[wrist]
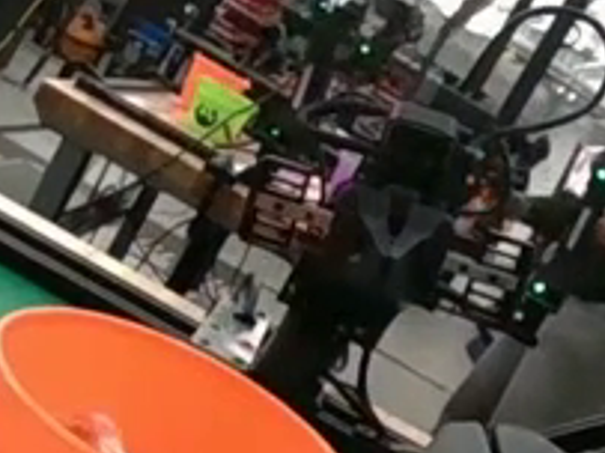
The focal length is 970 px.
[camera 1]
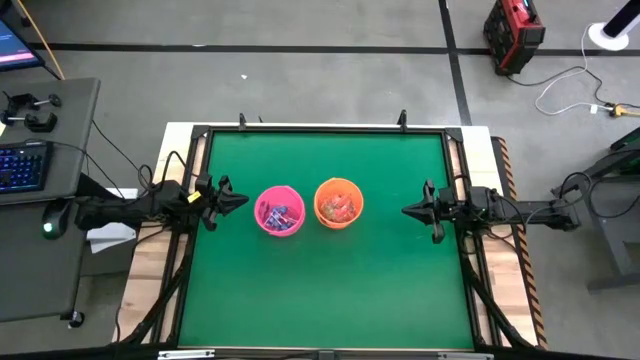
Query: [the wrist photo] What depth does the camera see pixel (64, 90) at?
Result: 6.3 ft
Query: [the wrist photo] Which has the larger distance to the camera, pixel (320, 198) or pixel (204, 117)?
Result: pixel (204, 117)
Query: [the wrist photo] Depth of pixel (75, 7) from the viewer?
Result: 16.1 ft
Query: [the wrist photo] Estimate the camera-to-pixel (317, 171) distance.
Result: 2.0 ft
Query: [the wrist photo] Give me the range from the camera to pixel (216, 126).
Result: 7.1 ft
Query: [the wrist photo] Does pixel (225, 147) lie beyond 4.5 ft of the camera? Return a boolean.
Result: true
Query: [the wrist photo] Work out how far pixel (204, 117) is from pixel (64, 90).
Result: 1.2 ft
